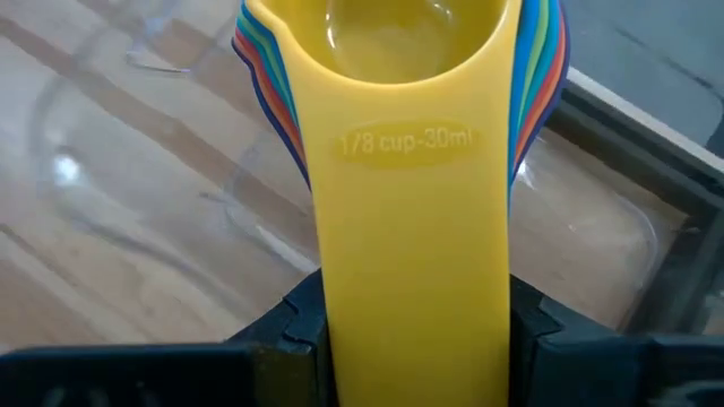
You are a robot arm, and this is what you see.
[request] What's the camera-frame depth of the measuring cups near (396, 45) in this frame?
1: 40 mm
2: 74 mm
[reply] 2
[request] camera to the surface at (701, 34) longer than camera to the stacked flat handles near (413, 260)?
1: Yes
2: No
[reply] 1
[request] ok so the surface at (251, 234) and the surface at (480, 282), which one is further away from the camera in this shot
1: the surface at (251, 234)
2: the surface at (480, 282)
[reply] 1
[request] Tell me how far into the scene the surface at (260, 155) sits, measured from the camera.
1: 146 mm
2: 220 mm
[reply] 2
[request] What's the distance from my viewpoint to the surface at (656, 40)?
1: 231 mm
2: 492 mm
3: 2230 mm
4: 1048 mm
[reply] 1
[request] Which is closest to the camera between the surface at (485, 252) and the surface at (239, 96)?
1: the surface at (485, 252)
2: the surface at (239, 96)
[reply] 1
